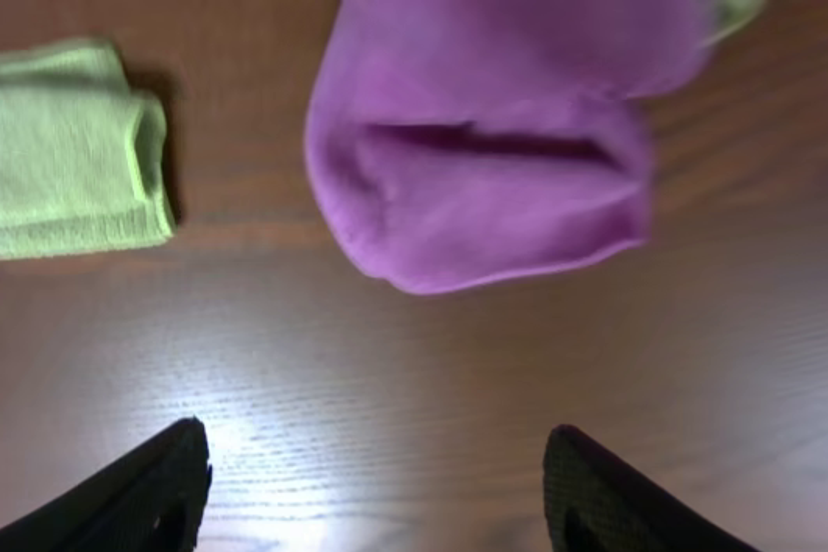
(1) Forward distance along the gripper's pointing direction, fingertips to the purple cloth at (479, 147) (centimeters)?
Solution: 17.0cm more.
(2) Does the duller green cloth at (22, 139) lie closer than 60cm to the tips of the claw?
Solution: Yes
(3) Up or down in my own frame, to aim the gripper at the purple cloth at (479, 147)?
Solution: Move up.
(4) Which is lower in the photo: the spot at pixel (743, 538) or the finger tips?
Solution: The spot at pixel (743, 538) is lower in the photo.
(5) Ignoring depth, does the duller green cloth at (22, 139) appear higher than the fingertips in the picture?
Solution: Yes.
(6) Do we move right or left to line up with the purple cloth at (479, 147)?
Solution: Right, as far as I can tell.
